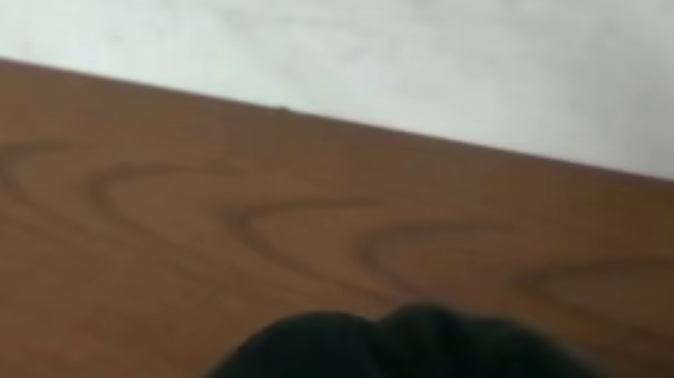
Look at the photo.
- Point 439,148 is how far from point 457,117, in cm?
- Somewhere around 2.7 cm.
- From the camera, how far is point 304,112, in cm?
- 63.6 cm.
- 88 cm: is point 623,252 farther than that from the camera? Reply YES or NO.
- NO
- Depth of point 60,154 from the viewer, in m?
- About 0.634 m.
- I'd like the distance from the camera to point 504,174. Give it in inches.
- Roughly 22.7 in.
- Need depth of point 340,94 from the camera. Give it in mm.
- It's 608 mm away.
